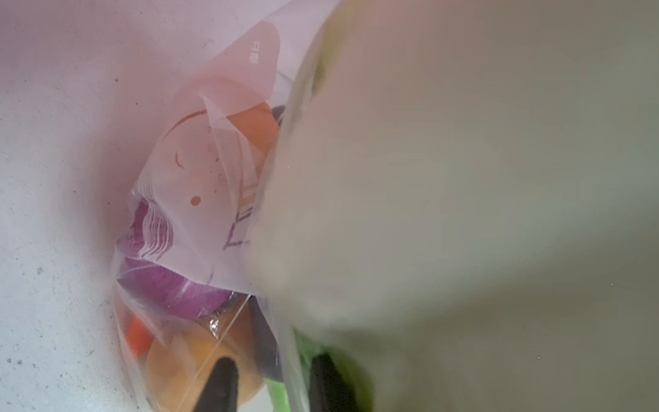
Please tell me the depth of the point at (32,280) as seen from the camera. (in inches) 8.2
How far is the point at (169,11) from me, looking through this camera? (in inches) 11.6
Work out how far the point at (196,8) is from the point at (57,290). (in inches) 9.0
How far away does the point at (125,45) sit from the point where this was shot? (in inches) 10.3
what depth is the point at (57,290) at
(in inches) 8.6
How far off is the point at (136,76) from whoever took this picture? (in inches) 10.5
